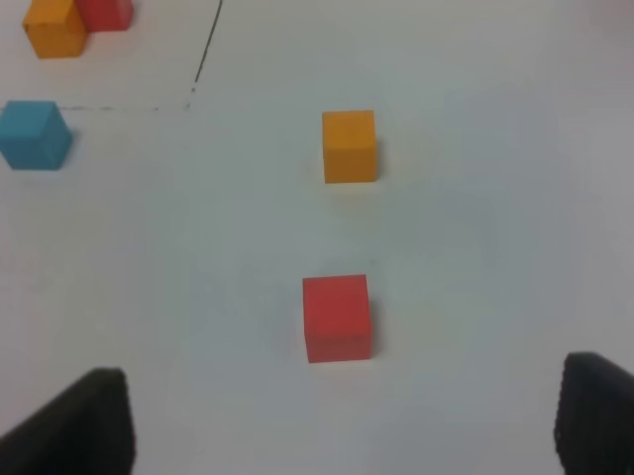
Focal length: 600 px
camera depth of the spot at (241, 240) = 0.43 m
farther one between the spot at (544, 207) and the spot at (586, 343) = The spot at (544, 207)
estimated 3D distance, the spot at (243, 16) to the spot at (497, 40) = 0.24 m
